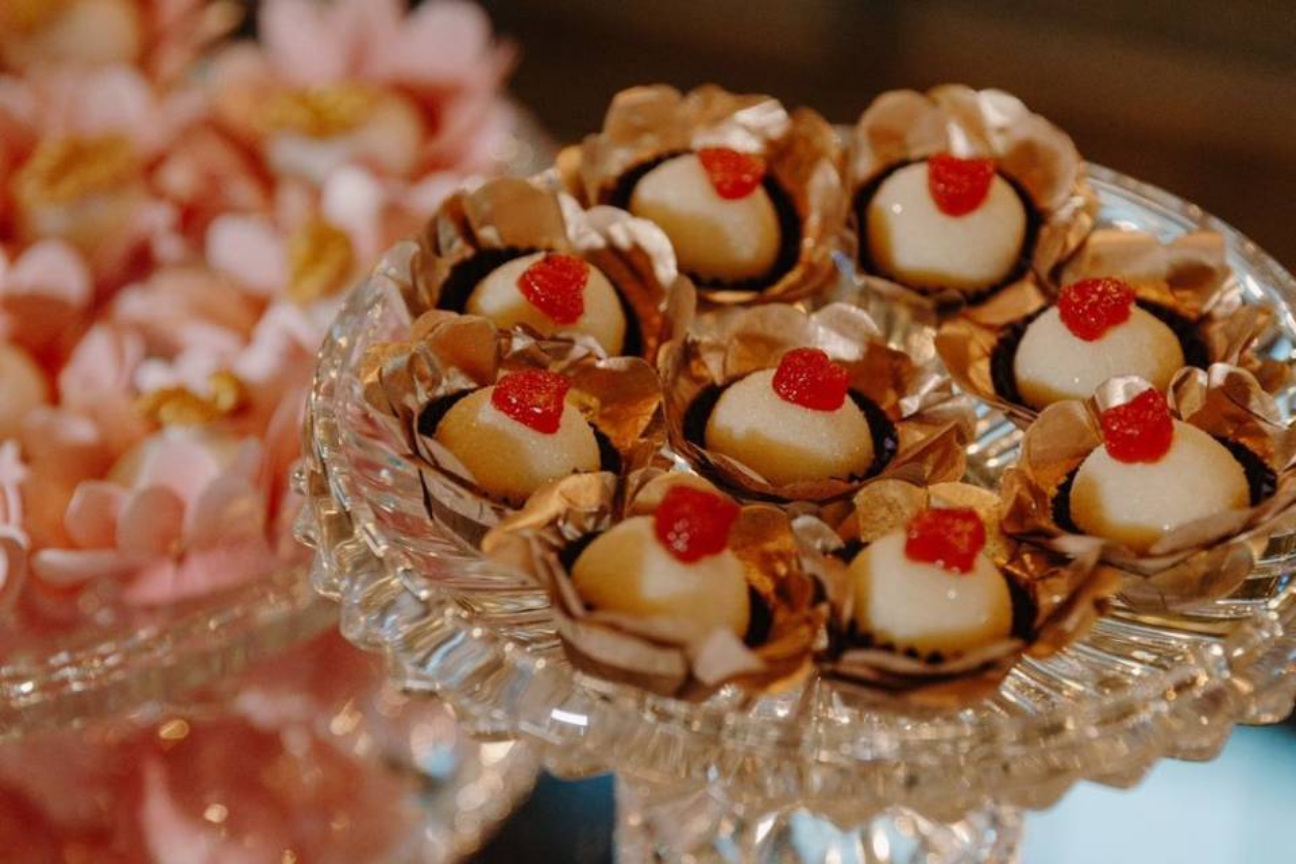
The crimped foil wrapper at column 1154, row 282 — depth? Use a full sentence.
Answer:
The distance from the camera to the crimped foil wrapper at column 1154, row 282 is 41.0 cm.
From where this photo was taken, how far away is the sweet in gold wrapper at column 666, row 633? Use a full sentence.
Answer:
Relative to the camera, the sweet in gold wrapper at column 666, row 633 sits at a depth of 32.8 cm.
Check if the pink flower at column 169, row 521 is closer to camera than the gold sprinkle on sweet at column 74, row 169.
Answer:
Yes.
Could you check which is nearer to the camera, the spot at column 195, row 261 or the spot at column 1048, row 736? Use a full sentence.
Answer:
Of the spot at column 195, row 261 and the spot at column 1048, row 736, the one in front from the camera's view is the spot at column 1048, row 736.
Depth reading at the cream colored sweet at column 1157, row 489? Use a full sentence.
Answer:
The image puts the cream colored sweet at column 1157, row 489 at a depth of 36.5 cm.
Camera distance of the pink flower petal at column 81, row 566? Use a full sentence.
Answer:
The pink flower petal at column 81, row 566 is at a depth of 40.8 cm.
Tell me which of the spot at column 50, row 45 and the spot at column 986, row 316 is more distant from the lens. Use a full sentence.
Answer:
Measured from the camera, the farther of the spot at column 50, row 45 and the spot at column 986, row 316 is the spot at column 50, row 45.
